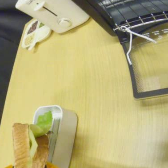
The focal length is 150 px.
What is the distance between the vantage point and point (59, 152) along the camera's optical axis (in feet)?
0.676

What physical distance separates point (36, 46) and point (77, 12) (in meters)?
0.221

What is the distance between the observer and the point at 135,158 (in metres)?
0.179

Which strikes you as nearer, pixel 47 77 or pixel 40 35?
pixel 47 77

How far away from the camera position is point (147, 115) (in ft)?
0.676

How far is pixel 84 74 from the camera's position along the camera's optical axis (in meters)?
0.313

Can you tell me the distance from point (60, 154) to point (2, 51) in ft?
2.574

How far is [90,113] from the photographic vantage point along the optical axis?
25.9 cm

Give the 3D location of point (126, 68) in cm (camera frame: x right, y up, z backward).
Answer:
(8.1, 3.6, -26.6)

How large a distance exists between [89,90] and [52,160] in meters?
0.161

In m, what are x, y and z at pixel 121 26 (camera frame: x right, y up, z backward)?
(0.074, 0.113, -0.228)

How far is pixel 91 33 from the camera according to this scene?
1.195 feet

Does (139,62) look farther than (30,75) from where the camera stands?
No

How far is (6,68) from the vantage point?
773 millimetres

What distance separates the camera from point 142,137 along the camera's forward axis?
19.2cm

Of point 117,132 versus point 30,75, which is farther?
point 30,75

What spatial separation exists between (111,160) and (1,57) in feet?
2.697
